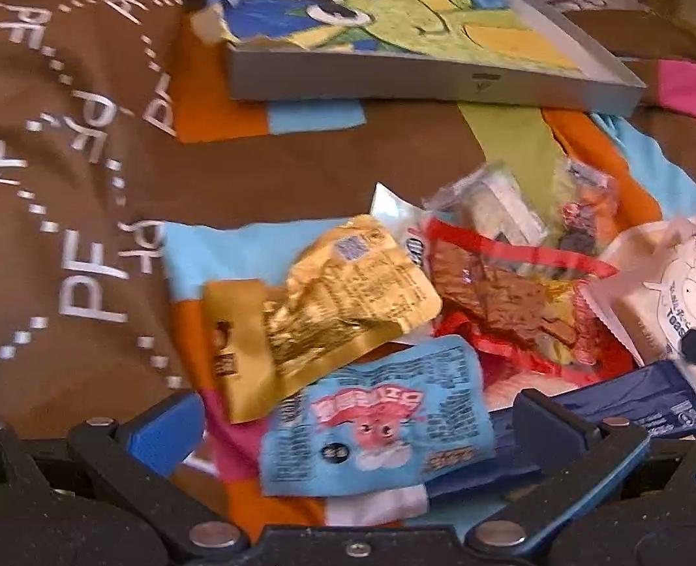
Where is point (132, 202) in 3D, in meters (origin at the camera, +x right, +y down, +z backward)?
(-0.104, -0.038, -0.216)

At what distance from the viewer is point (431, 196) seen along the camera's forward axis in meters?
0.263

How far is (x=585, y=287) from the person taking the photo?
239 millimetres

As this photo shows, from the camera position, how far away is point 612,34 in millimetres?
411

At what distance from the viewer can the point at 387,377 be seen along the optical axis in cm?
20.0

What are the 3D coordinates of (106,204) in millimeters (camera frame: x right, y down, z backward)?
(-108, -35, -198)

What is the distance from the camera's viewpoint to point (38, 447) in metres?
0.081

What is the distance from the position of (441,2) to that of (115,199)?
0.400 meters

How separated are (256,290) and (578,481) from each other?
15.8 centimetres

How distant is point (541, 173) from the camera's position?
30.5cm

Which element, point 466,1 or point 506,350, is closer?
point 506,350

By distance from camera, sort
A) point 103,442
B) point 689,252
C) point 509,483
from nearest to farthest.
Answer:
point 103,442 → point 509,483 → point 689,252

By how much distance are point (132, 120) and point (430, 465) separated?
0.705ft

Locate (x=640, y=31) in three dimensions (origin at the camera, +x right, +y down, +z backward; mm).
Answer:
(315, -271, -407)

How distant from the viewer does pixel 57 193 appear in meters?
0.170

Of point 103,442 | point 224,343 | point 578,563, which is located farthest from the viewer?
point 224,343

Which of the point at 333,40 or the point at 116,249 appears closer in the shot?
the point at 116,249

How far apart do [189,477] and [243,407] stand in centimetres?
4.1

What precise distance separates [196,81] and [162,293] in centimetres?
14.8

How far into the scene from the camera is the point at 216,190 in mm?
254

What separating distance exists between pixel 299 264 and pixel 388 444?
0.300 ft

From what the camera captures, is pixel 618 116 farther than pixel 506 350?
Yes

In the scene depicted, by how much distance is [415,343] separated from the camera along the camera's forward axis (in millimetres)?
215
